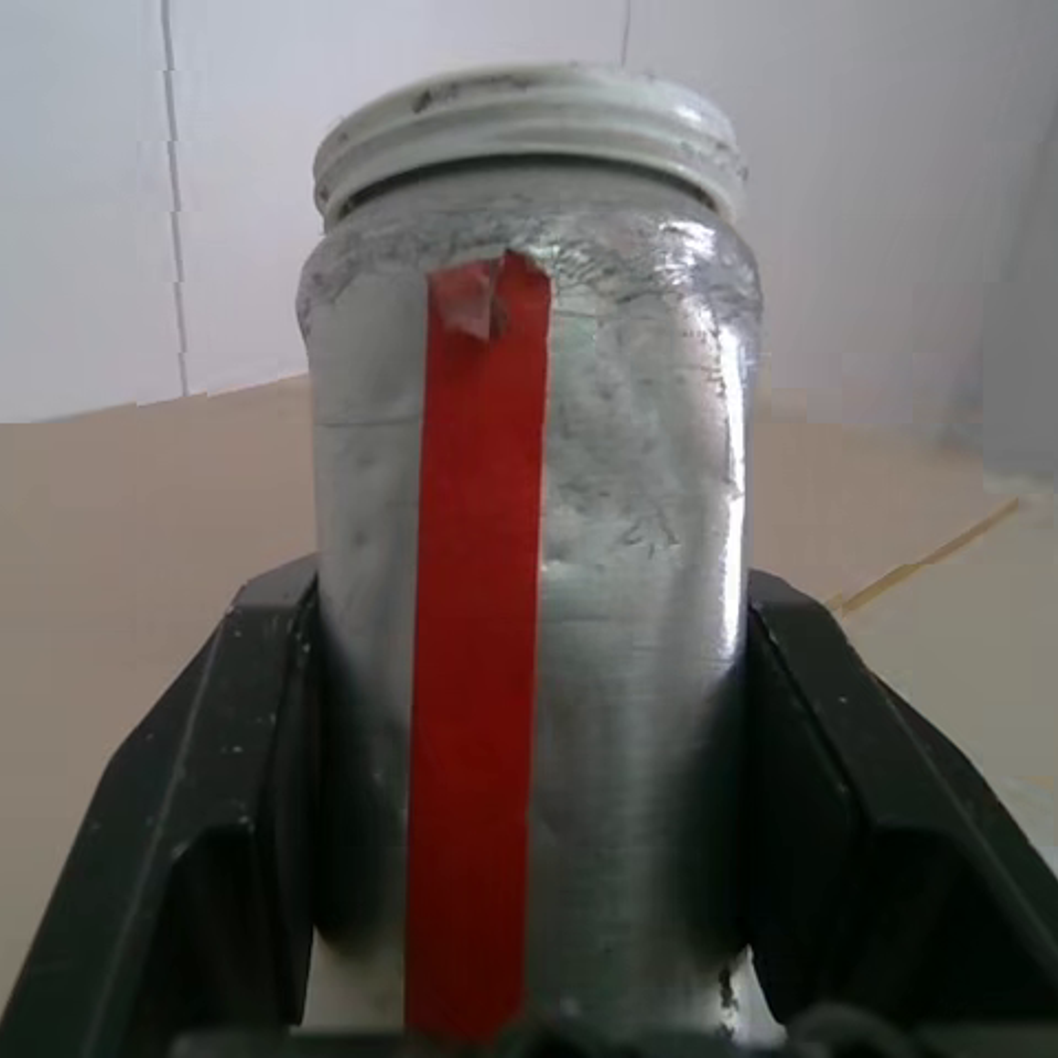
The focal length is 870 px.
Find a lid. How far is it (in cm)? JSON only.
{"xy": [578, 111], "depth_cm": 6.6}
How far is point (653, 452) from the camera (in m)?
0.07
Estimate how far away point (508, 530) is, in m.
0.06
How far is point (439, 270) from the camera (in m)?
0.07
